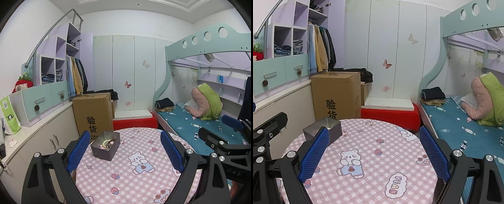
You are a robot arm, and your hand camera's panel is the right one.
For this image, determine the depth of the box at 335,131. Round it.
48cm
Camera-to-table at 375,167 range? Round it.
37cm
What's the distance from my viewpoint to pixel 422,109? Round it.
156cm
Does the camera see pixel 326,165 from a shorter distance than pixel 327,46?
yes
